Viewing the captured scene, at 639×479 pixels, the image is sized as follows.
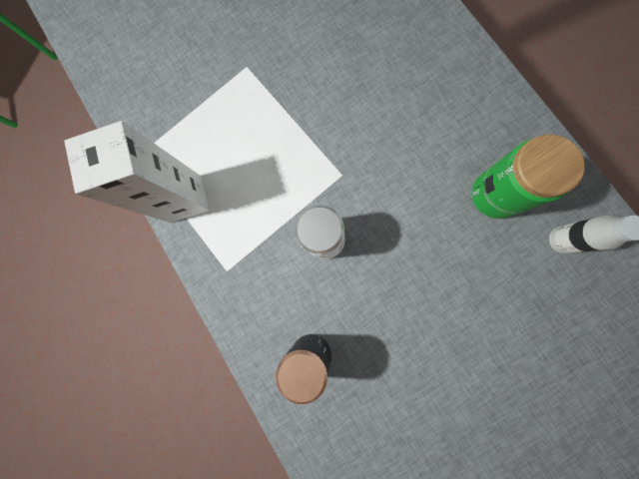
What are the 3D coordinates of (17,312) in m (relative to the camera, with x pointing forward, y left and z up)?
(1.419, 1.341, -0.326)

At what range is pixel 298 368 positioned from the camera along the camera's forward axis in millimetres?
403

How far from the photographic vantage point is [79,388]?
135.6 cm

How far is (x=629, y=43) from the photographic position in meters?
1.328

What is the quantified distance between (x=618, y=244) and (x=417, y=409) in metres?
0.357

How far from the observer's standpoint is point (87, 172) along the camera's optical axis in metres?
0.369

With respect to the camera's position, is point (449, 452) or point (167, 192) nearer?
point (167, 192)

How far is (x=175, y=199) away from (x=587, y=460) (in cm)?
71.9

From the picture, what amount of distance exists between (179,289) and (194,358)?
0.965ft

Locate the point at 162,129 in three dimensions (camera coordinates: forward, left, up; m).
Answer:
(0.592, 0.291, 0.204)

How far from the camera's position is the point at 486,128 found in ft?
1.774

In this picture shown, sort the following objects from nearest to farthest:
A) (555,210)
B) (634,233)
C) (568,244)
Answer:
(634,233) → (568,244) → (555,210)

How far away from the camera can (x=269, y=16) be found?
600 mm

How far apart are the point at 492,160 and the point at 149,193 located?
53.1cm

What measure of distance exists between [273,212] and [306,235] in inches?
6.02

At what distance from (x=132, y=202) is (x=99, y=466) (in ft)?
4.811

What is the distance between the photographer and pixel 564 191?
0.378 m

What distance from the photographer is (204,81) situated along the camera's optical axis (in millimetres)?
596

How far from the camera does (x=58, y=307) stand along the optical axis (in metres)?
1.406

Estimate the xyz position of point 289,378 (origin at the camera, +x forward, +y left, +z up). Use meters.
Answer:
(0.402, 0.038, -0.175)

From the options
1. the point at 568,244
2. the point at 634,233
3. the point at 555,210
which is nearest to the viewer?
the point at 634,233

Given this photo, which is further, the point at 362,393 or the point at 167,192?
the point at 362,393

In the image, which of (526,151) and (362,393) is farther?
(362,393)
